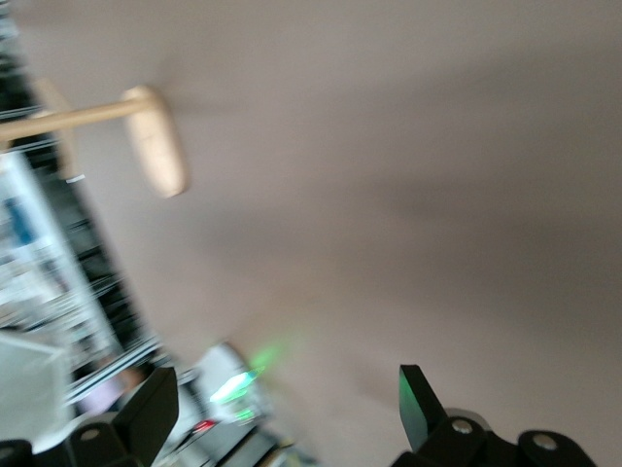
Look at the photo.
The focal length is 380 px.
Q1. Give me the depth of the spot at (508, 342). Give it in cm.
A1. about 40.8 cm

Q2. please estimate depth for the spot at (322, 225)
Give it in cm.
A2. about 53.9 cm

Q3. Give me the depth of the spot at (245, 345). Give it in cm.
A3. about 92.7 cm

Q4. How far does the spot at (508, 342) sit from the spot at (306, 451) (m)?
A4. about 0.734 m

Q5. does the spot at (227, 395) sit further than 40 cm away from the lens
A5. yes

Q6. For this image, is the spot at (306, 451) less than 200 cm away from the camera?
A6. yes

